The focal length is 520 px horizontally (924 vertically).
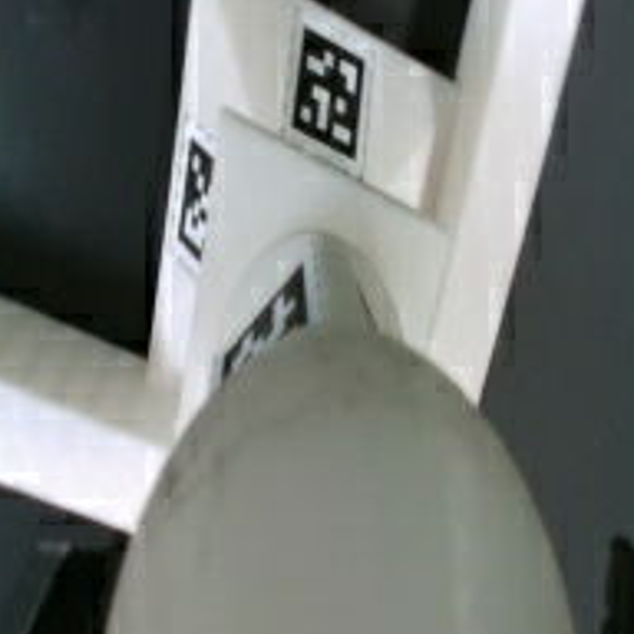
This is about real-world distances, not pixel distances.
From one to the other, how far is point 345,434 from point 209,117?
121 mm

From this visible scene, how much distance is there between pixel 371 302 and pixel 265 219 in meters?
0.03

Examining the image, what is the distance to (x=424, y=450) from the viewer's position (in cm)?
5.4

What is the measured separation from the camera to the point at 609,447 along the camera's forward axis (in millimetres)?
214

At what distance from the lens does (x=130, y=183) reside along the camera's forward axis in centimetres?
17.9

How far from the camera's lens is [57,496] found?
0.17 meters

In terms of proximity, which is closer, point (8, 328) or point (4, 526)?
point (8, 328)

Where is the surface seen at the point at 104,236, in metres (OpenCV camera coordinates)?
(-0.073, -0.016, 0.182)

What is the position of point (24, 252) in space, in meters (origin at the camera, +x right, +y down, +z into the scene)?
(-0.099, -0.012, 0.182)

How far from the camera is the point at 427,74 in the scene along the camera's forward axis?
6.68 inches

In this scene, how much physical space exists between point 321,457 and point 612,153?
0.18m

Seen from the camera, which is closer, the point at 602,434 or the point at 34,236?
the point at 34,236

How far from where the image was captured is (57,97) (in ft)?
0.56

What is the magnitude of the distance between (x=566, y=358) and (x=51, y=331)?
7.51 inches

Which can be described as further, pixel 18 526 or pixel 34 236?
pixel 18 526

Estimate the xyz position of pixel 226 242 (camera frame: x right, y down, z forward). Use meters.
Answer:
(-0.021, -0.010, 0.121)

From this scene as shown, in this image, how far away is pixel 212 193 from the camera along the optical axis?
11.8 centimetres

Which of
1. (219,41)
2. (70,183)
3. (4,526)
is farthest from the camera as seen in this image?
(4,526)

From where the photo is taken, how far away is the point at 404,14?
17.3cm

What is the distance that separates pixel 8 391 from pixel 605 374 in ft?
0.70

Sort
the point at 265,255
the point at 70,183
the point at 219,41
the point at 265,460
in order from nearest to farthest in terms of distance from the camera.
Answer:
1. the point at 265,460
2. the point at 265,255
3. the point at 219,41
4. the point at 70,183

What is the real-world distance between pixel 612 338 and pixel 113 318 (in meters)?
0.19

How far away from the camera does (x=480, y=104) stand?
156mm
